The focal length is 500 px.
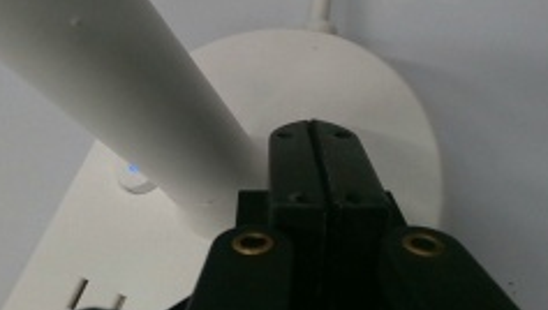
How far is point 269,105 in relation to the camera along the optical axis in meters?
0.134

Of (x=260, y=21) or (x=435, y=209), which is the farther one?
(x=260, y=21)

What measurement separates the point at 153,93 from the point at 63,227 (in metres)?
0.076

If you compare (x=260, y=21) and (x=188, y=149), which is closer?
(x=188, y=149)

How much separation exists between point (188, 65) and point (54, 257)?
7.8cm

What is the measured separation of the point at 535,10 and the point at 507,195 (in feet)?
0.201

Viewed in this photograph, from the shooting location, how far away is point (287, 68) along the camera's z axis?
0.138 meters

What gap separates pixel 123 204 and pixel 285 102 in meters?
0.051

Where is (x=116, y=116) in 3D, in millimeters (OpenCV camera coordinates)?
(-25, -6, 79)

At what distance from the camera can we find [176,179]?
100mm

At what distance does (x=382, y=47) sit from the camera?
0.166 metres

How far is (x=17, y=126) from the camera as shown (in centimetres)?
20.6

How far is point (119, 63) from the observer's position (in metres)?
0.071

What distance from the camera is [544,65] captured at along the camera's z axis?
0.144 metres

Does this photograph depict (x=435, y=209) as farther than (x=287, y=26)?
No

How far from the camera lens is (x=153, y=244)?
12.5cm

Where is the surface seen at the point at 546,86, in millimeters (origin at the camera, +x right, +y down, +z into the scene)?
(76, -19, 142)

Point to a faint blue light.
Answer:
(137, 181)
